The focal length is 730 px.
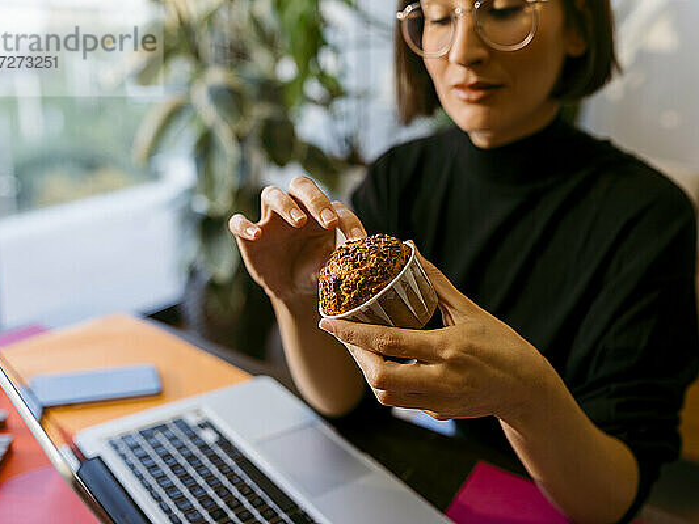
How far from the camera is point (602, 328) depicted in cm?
95

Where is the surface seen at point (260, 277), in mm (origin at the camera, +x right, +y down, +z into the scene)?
(-105, 18, 856)

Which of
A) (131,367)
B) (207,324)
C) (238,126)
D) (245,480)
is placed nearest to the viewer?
(245,480)

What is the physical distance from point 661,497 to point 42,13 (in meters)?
2.04

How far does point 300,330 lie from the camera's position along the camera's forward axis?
3.14 feet

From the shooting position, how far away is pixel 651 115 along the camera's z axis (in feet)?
8.00

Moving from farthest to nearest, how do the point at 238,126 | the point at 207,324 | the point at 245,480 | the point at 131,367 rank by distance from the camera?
the point at 207,324
the point at 238,126
the point at 131,367
the point at 245,480

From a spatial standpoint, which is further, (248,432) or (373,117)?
(373,117)

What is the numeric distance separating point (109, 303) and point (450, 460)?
234 centimetres

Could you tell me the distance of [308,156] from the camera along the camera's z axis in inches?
91.9

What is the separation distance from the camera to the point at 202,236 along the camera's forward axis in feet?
7.62

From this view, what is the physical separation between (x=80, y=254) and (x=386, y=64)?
4.97 feet

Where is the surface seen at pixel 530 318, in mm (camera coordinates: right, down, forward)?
(259, 82, 1039)

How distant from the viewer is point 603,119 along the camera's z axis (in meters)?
2.52

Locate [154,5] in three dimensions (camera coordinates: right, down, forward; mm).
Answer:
(-581, -762, 2170)

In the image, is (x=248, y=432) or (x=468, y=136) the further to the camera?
(x=468, y=136)

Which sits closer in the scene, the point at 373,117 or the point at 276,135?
the point at 276,135

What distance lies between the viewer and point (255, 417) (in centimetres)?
98

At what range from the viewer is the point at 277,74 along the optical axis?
2470 millimetres

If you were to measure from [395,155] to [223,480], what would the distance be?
2.17 feet

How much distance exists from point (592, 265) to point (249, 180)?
57.6 inches

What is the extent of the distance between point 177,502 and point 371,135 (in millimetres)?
2369

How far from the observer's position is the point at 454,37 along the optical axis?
3.01 ft
